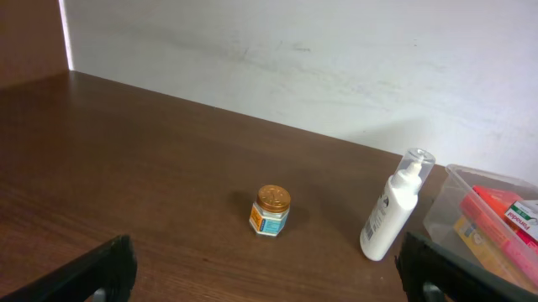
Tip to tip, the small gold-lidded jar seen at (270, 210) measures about 6 cm.
